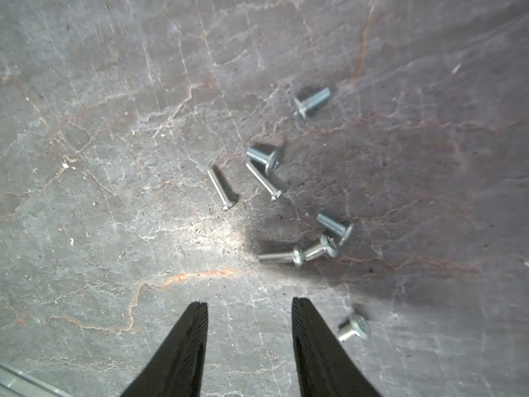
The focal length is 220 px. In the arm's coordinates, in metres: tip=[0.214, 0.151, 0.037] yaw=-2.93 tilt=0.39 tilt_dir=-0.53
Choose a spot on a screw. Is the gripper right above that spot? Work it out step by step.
Screw: pixel (272, 189)
Spot straight below the gripper: (267, 276)
Gap right in the picture ≈ 0.003 m
Gap up in the picture ≈ 0.047 m
Picture right, in the arm's axes = (cos(yaw), sin(yaw)) = (cos(-2.93), sin(-2.93)) = (-0.978, -0.210)
Picture up, in the arm's axes = (-sin(yaw), cos(yaw)) = (0.210, -0.978)
Move = gap right · picture right + gap up · picture up = 0.003 · (-0.978, -0.210) + 0.047 · (0.210, -0.978) = (0.007, -0.047) m
Goal = tip + move = (0.214, 0.151) + (0.007, -0.047) = (0.221, 0.104) m
Distance to move = √(0.007² + (-0.047)²) = 0.048 m
Lined up (within 0.02 m)? 0.048 ≥ 0.02, so no
